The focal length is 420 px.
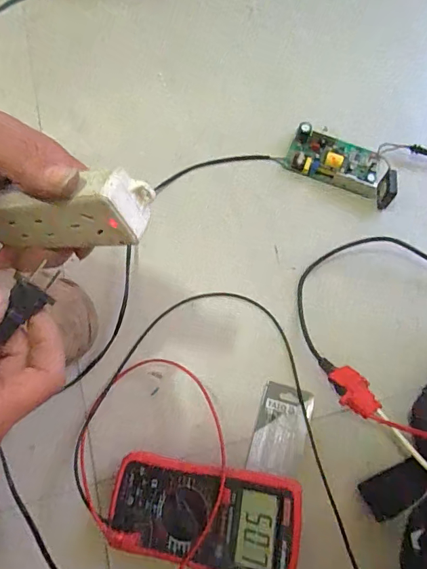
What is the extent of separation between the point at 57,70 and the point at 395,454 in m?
0.783

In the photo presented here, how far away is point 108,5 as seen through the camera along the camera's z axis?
26.28 inches

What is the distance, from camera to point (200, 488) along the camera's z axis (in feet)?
1.357

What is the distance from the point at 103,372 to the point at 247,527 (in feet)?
0.729

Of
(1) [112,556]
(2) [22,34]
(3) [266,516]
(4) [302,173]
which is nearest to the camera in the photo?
(3) [266,516]

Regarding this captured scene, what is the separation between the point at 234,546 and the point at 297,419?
146 millimetres

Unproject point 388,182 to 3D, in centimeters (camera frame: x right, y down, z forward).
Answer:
(23.5, -13.7, 55.7)

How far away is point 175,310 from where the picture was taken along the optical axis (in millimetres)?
520

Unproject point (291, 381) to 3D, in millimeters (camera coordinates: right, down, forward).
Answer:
(93, 114, 499)

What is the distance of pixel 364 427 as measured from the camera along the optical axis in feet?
1.574

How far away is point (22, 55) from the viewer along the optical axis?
0.719 m

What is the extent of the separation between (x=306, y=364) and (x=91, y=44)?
2.084ft

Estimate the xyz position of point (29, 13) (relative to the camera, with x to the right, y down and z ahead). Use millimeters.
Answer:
(-300, -442, 683)

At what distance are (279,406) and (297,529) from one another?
0.129 meters

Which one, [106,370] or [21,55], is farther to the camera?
[21,55]

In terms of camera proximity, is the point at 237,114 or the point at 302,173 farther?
the point at 237,114

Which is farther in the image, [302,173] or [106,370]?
[302,173]

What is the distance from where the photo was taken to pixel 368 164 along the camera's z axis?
55.9cm

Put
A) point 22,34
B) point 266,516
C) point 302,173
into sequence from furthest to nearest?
point 22,34
point 302,173
point 266,516

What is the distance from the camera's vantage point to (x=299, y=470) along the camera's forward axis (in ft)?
1.516

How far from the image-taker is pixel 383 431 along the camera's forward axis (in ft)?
1.563

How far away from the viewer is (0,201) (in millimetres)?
264

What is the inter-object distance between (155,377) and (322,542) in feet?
0.805
